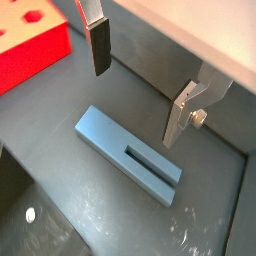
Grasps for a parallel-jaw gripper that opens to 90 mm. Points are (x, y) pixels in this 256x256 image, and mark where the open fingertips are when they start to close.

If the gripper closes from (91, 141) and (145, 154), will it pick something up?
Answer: No

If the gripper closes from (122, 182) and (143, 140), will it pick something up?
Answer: Yes

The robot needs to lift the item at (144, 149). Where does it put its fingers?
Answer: [[113, 176], [135, 133]]

